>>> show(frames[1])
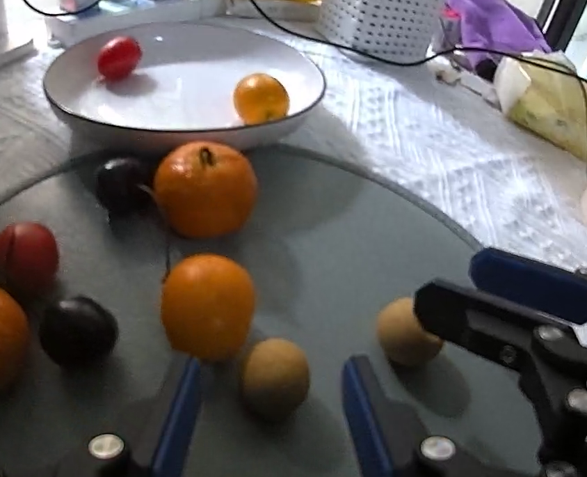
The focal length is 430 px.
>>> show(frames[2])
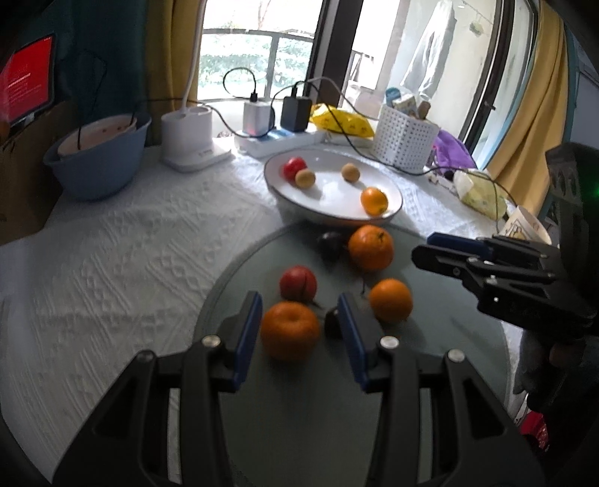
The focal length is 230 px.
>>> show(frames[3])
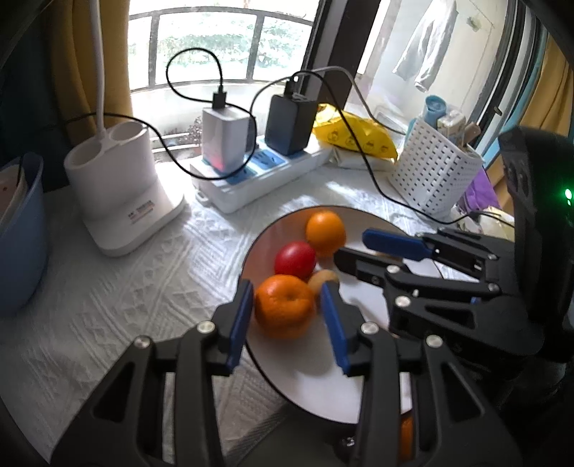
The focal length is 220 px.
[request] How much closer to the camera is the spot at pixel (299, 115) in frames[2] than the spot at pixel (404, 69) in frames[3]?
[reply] 0.702 meters
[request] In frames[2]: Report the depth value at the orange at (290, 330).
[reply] 0.126 meters
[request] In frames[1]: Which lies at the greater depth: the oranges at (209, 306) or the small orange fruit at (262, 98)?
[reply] The small orange fruit
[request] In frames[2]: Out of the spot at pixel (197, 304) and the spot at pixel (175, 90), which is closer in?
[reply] The spot at pixel (197, 304)
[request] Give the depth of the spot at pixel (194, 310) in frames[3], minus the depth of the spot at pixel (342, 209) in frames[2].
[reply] -0.128 meters
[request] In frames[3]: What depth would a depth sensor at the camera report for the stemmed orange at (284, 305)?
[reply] 0.117 meters
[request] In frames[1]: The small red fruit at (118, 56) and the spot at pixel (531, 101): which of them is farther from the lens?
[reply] The spot at pixel (531, 101)
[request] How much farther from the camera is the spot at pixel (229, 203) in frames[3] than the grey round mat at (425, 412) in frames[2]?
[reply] 0.079 meters
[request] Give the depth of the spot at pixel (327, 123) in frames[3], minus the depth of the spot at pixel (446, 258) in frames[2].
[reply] 0.134 meters
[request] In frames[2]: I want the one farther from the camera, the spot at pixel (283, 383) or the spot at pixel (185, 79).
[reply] The spot at pixel (185, 79)
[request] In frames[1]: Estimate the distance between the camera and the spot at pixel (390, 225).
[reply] 0.221 meters
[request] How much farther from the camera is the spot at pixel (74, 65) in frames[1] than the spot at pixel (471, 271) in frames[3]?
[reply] 0.132 meters
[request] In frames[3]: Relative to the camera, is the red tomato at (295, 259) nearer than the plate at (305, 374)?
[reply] No
